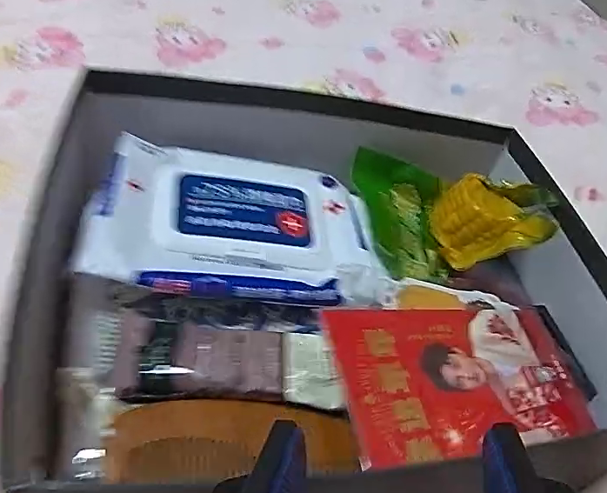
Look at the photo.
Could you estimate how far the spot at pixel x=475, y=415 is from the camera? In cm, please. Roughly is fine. 22
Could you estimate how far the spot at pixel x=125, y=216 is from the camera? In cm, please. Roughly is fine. 26
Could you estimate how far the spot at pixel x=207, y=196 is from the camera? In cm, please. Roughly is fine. 28
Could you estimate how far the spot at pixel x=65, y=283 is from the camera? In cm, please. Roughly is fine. 24
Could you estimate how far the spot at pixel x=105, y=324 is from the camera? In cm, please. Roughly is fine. 24
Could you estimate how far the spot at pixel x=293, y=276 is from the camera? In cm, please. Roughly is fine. 27
